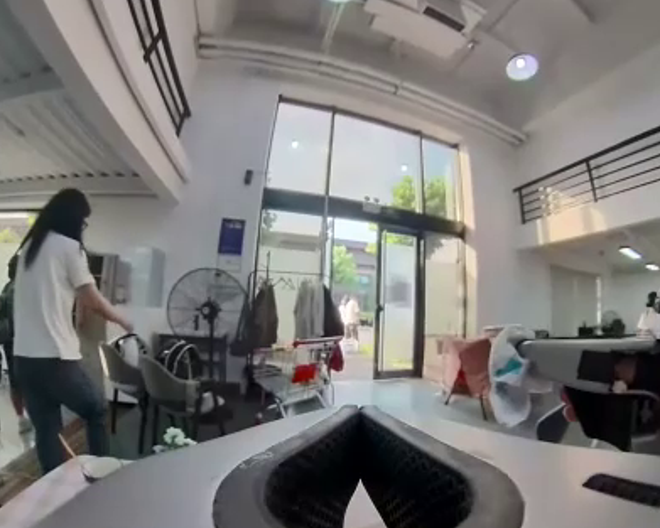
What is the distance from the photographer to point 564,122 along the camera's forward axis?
3.211 m

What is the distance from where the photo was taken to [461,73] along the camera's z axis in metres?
4.104

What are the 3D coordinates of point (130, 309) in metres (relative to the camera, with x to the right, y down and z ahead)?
(-2.174, 0.455, 2.430)

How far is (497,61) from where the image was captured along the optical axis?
3.591 m

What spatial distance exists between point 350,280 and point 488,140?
4002 mm

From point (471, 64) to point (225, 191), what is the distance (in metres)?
4.979

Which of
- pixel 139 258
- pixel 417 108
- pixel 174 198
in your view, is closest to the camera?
pixel 139 258

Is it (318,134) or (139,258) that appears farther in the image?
(318,134)

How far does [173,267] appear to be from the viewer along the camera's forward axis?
9.557ft

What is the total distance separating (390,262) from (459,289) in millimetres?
1390

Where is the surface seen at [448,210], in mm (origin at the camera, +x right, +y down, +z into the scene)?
(2102, -1001, 4302)

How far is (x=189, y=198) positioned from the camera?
308.2 cm

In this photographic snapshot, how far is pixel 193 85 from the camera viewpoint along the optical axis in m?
3.279

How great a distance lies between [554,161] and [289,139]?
456.3 centimetres

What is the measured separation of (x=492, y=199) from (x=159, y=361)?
5170 millimetres

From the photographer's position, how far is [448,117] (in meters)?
4.071

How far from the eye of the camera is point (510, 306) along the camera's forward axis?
3.883 metres

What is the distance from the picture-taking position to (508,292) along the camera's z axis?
12.822ft

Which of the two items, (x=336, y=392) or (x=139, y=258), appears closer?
(x=139, y=258)

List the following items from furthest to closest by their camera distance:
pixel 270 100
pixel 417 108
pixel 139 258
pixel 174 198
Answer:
pixel 417 108 → pixel 270 100 → pixel 174 198 → pixel 139 258

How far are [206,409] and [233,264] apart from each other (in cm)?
192.9

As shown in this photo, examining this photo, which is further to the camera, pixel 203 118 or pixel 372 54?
pixel 372 54

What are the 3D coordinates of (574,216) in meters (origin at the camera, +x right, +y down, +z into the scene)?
(3.822, -0.835, 3.028)
